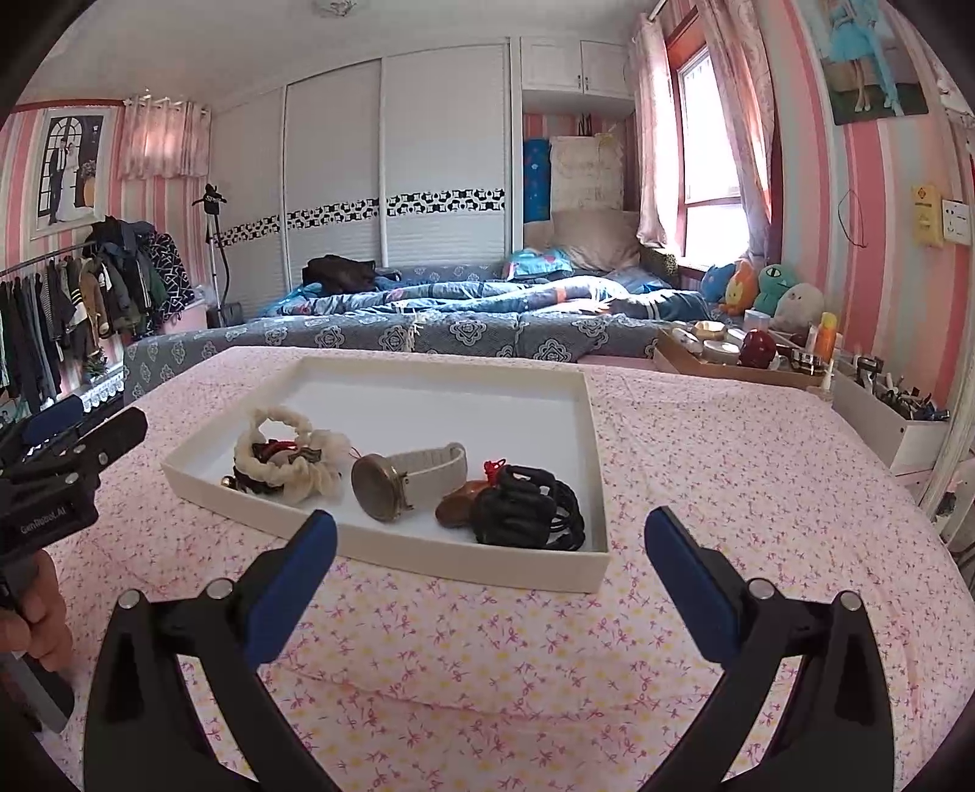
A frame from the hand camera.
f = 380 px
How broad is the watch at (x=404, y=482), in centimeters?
3.8 cm
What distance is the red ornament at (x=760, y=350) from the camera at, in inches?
20.8 in
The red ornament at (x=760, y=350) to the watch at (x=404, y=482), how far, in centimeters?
62.5 cm
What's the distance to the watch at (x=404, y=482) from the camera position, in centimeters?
22.1 cm
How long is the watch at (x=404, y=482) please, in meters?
0.077 m
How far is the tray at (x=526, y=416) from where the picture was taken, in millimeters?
360 mm
